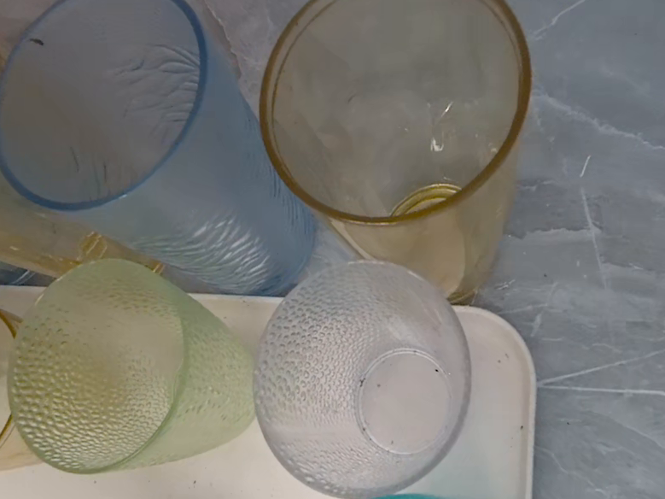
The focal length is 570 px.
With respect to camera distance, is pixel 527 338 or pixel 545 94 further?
pixel 545 94

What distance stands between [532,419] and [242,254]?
0.492ft

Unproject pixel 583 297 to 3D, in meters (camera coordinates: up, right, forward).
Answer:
(-0.023, 0.125, 0.275)

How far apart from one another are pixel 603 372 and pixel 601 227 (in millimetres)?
69

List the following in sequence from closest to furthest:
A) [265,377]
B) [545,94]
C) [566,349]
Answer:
1. [265,377]
2. [566,349]
3. [545,94]

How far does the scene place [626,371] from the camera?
258 mm

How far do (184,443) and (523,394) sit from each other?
153 millimetres

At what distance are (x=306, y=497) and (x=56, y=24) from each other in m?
0.216

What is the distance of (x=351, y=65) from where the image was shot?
0.217 m

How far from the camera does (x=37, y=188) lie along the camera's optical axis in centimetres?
21.9

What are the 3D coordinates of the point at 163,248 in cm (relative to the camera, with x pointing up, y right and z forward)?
(-0.1, -6.5, 23.7)

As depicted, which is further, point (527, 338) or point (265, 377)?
point (527, 338)

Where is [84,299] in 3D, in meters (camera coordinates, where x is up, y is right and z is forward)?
(-0.020, -0.098, 0.241)

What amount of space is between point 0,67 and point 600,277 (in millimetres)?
267

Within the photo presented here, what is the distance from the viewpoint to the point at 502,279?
0.290 m

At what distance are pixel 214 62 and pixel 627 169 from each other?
20.8cm

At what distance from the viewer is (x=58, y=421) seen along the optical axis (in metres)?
0.234

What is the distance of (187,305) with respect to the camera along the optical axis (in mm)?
230

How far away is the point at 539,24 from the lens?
1.083 ft

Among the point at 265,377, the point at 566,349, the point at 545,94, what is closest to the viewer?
the point at 265,377

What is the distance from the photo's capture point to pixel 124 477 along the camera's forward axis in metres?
0.313

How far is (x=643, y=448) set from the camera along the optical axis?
0.804 ft

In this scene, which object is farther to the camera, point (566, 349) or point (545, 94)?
point (545, 94)
